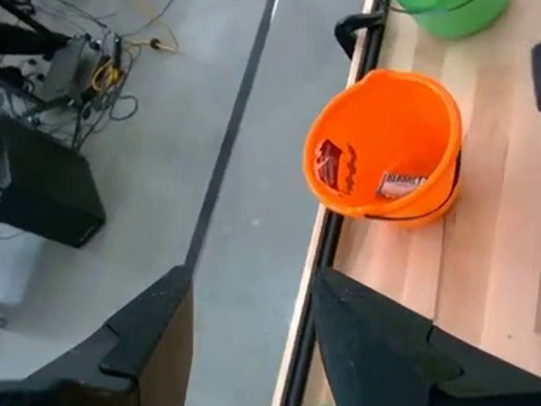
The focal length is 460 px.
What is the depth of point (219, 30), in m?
2.475
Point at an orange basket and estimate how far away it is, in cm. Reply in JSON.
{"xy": [386, 128], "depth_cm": 56.7}
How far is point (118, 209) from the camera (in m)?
2.485
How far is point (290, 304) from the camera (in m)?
1.590
